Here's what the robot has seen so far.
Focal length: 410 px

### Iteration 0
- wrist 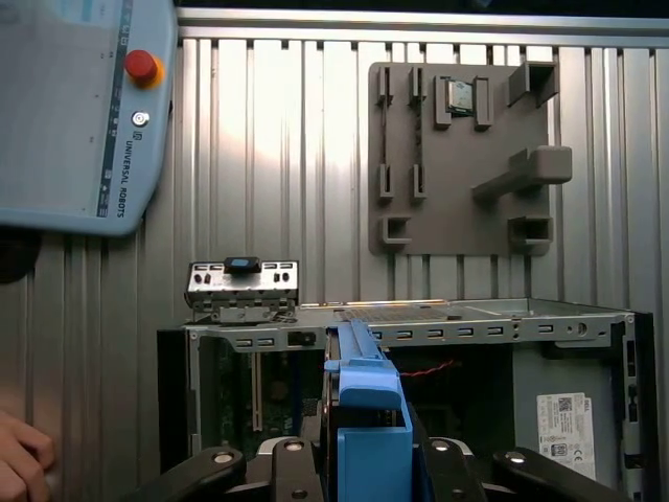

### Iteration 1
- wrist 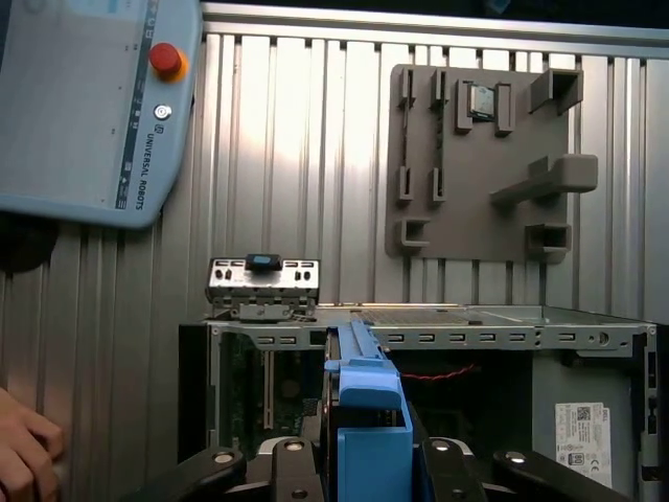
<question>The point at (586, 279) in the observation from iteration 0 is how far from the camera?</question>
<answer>476 millimetres</answer>
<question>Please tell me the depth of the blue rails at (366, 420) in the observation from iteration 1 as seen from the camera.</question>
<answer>118 millimetres</answer>
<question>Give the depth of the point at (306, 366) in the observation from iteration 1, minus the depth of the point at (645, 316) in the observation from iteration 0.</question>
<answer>135 millimetres</answer>
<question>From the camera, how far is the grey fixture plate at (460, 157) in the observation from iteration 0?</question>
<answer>467 millimetres</answer>
